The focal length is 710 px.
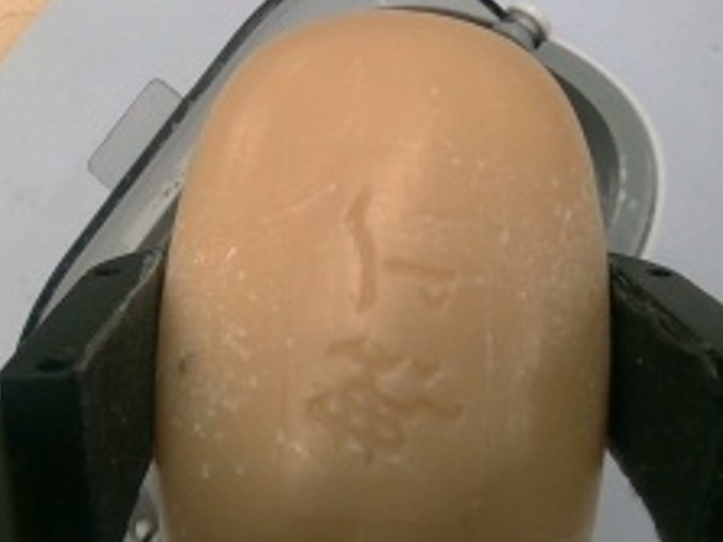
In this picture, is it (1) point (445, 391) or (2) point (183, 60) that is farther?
(2) point (183, 60)

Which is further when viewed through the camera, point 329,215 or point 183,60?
point 183,60

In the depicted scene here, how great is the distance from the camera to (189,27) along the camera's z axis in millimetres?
199

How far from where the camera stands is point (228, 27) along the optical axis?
19.9cm

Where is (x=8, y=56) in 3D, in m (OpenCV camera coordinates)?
(-0.101, -0.061, 0.200)

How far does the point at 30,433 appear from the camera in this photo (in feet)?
0.222

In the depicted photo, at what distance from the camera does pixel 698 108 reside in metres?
0.189

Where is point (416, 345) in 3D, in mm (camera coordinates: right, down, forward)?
(6, 8, 73)

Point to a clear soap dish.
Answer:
[617,137]

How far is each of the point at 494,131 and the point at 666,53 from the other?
0.135m

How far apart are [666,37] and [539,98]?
0.422ft

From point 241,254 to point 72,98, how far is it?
144 millimetres

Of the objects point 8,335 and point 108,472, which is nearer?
point 108,472

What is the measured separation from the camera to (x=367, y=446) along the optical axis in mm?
72

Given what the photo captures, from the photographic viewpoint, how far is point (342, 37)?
0.088 metres

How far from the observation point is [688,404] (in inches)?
3.00

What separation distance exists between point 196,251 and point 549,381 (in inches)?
1.68

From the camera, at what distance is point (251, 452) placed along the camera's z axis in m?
0.073
